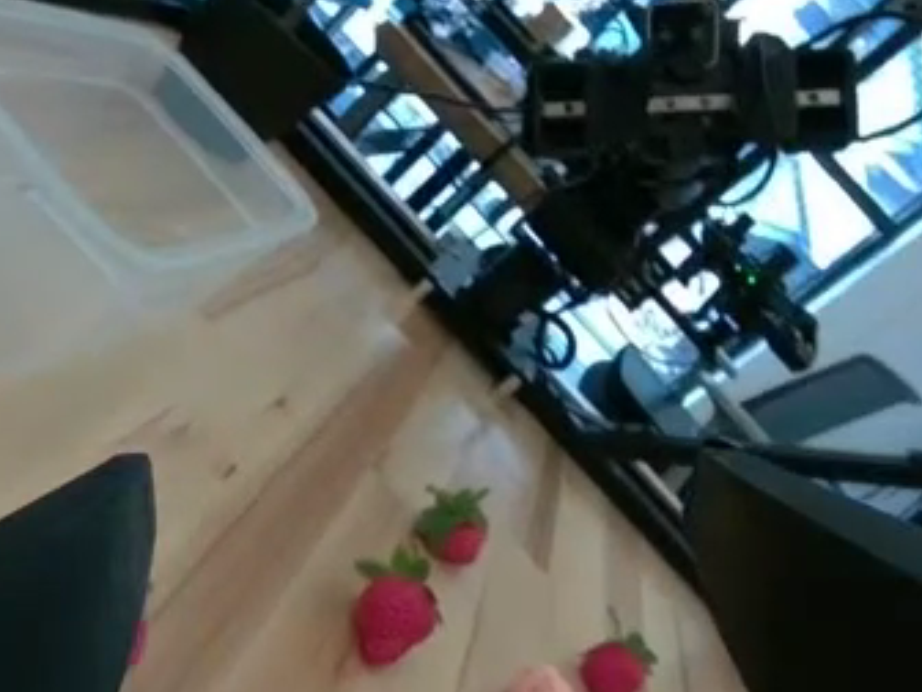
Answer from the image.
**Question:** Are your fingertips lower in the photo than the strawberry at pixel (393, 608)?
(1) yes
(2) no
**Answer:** (2)

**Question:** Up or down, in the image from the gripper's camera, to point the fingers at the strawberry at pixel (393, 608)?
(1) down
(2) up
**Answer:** (1)

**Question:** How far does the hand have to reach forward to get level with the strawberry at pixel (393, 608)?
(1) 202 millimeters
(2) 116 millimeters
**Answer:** (1)

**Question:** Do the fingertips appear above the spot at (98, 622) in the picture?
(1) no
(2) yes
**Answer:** (2)

